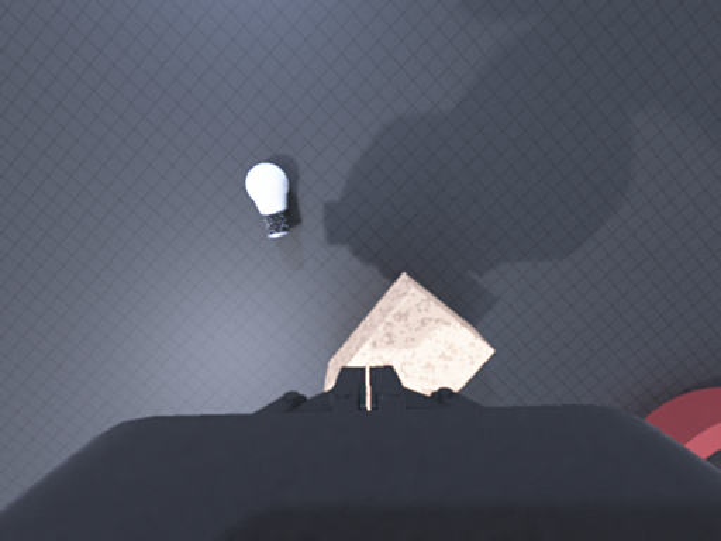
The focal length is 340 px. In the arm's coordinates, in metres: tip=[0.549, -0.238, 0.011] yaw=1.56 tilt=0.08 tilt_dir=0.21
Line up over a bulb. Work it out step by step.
Bulb: at (269, 196)
Spot straight below the gripper: (365, 357)
Gap right in the picture ~ -0.042 m
Gap up in the picture ~ 0.074 m
Picture right, in the arm's axes = (cos(yaw), sin(yaw)) = (cos(1.56), sin(1.56)) = (0.011, 1.000)
Picture up, in the arm's axes = (-sin(yaw), cos(yaw)) = (-1.000, 0.011)
Move = gap right * picture right + gap up * picture up = -0.042 * (0.011, 1.000) + 0.074 * (-1.000, 0.011) = (-0.074, -0.041) m
Goal = tip + move = (0.549, -0.238) + (-0.074, -0.041) = (0.475, -0.279) m
Length of the move = sqrt((-0.074)**2 + (-0.041)**2) = 0.085 m
Already lined up (within 0.02 m)? 0.085 >= 0.02, so no
